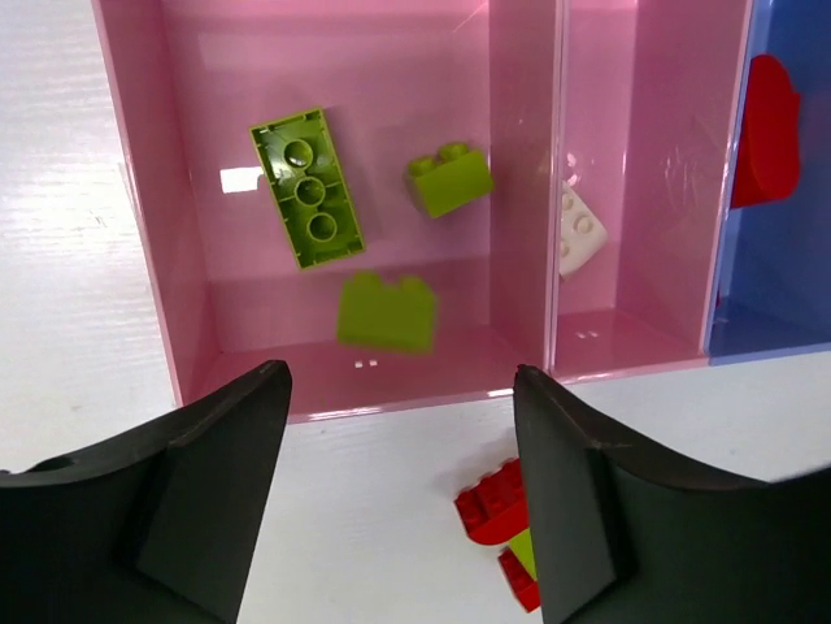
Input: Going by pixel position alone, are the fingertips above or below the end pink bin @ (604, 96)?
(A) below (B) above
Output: (A)
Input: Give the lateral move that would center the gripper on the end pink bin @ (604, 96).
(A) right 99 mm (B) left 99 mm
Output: (A)
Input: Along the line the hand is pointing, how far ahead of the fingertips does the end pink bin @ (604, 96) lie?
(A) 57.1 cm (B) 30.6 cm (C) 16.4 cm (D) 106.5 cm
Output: (C)
